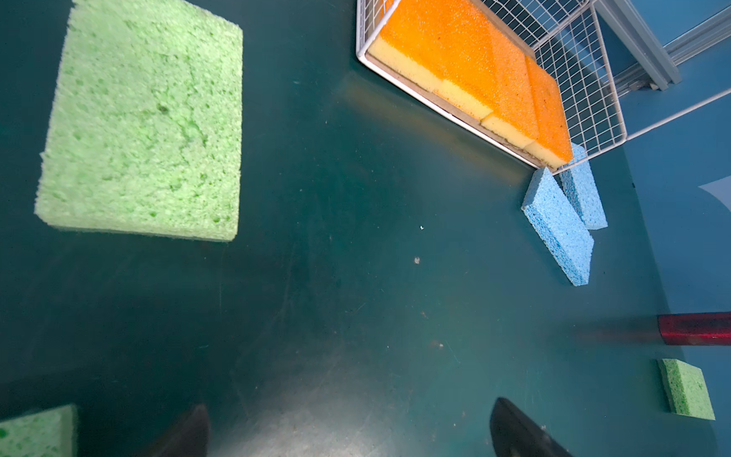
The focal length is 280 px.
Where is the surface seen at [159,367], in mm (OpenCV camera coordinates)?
(-90, 57, 114)

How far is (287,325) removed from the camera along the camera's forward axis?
0.491 ft

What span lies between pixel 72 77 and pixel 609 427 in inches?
19.91

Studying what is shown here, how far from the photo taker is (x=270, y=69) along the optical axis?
18.9 cm

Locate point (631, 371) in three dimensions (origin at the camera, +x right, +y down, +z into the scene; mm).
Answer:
(348, 175, 374)

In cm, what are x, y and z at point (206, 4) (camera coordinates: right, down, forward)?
(-9.8, -12.8, 17.8)

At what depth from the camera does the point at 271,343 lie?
0.468ft

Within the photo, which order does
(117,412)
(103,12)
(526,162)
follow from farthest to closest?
(526,162) > (103,12) > (117,412)

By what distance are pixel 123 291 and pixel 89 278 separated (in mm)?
13

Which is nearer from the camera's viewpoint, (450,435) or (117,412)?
(117,412)

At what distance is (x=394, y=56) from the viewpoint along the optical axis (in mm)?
228

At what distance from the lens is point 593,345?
336 mm

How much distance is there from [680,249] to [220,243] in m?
0.78

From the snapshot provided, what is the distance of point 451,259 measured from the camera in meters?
0.24

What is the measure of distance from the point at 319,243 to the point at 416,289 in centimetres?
8.2

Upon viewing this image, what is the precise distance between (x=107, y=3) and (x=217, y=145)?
0.07m

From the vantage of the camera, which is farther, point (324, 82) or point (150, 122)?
point (324, 82)

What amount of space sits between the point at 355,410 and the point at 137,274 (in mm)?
131

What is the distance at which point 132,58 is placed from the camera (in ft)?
0.41

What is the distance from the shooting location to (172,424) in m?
0.11

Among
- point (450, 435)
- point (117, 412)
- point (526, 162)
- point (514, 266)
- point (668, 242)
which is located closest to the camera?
point (117, 412)

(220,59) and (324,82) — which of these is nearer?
(220,59)

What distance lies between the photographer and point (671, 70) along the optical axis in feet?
1.86
